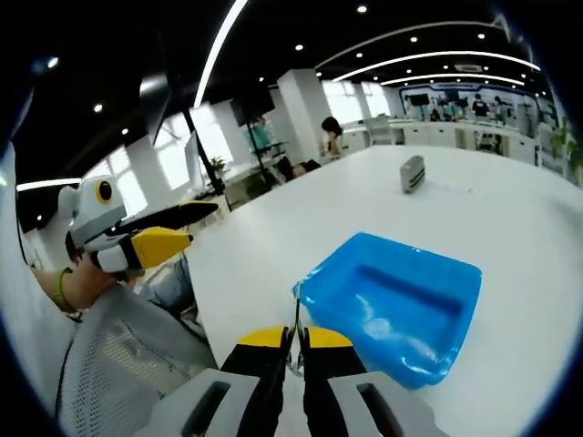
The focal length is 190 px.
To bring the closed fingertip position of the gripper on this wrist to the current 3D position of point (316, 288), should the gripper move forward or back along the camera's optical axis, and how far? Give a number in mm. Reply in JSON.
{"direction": "forward", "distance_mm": 82}

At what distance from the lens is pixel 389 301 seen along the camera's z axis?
0.627 feet

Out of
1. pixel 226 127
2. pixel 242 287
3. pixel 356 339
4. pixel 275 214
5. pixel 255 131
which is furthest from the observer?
pixel 226 127

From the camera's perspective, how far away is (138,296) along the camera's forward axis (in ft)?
0.63

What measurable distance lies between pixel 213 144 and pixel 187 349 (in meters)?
4.31

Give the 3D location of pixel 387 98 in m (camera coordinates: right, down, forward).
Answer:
(3.449, -4.942, 5.170)

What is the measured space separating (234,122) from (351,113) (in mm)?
3520

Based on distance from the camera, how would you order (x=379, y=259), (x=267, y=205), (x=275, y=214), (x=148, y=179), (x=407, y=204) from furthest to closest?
1. (x=148, y=179)
2. (x=267, y=205)
3. (x=275, y=214)
4. (x=407, y=204)
5. (x=379, y=259)

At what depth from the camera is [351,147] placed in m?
3.00

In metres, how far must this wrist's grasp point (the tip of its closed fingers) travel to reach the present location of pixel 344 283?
0.12

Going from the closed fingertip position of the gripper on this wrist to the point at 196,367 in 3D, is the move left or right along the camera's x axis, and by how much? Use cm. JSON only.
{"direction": "left", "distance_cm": 11.8}

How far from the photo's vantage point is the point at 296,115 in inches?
140.80

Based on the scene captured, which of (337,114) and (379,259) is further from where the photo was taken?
(337,114)

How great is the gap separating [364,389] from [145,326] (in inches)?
9.15

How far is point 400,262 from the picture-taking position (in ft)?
0.65

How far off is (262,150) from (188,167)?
100.4cm

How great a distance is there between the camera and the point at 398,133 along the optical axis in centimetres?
225.4

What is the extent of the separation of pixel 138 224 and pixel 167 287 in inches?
31.30

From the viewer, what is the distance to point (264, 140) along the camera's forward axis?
1615 mm

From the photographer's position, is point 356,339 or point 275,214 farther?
point 275,214

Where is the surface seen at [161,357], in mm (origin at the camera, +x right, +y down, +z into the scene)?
(-141, 133, 137)

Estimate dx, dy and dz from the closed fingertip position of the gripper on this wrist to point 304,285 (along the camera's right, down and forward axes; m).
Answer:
(0.008, -0.007, 0.072)

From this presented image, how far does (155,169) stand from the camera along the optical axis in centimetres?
304.8

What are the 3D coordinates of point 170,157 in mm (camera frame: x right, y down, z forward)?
(-2537, -1556, 3172)

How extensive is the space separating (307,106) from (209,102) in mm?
2148

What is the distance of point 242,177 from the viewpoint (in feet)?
6.55

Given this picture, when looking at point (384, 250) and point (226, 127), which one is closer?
point (384, 250)
